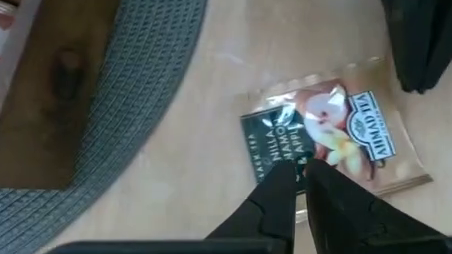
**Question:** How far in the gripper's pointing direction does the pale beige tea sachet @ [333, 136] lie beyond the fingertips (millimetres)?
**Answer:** 47 millimeters

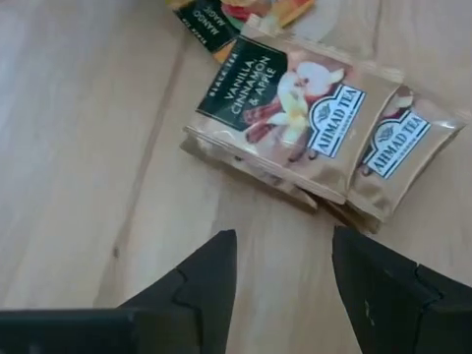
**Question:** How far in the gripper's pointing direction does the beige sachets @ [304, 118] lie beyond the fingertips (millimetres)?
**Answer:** 37 millimeters

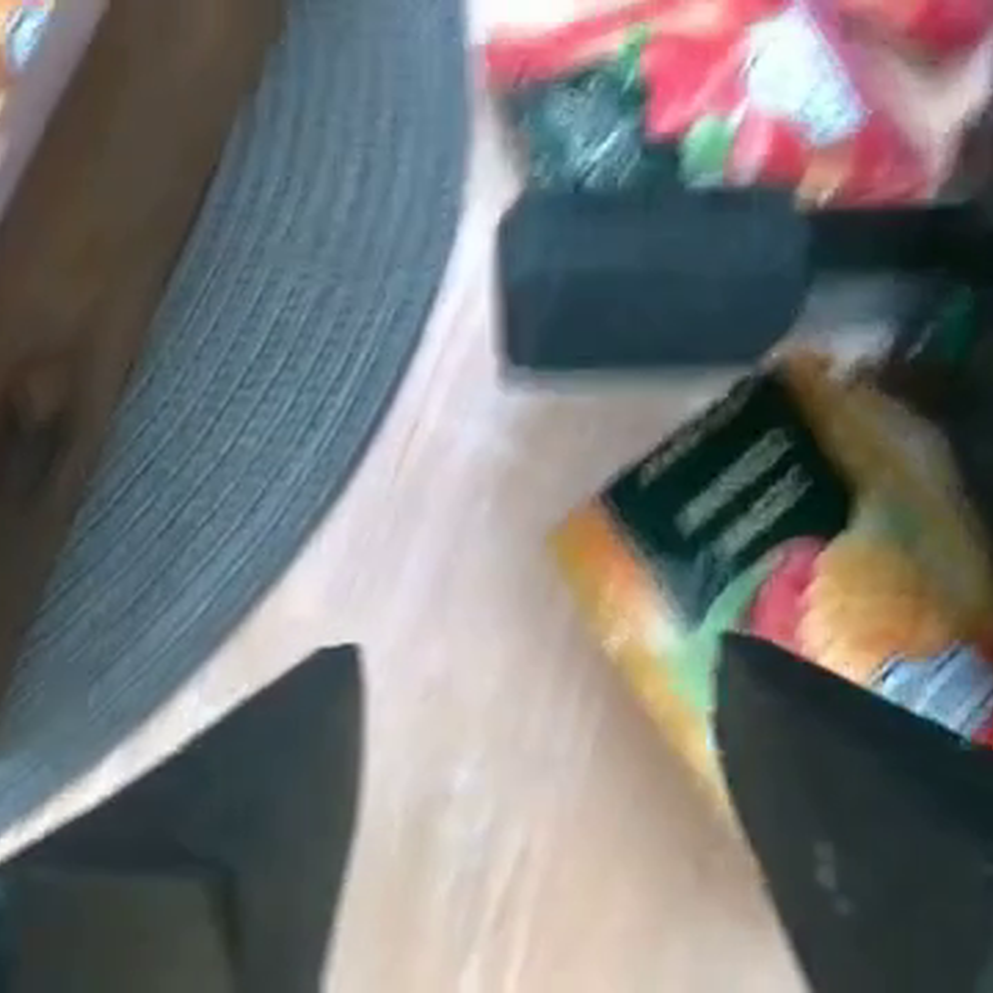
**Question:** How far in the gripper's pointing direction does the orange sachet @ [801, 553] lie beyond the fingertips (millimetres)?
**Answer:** 32 millimeters

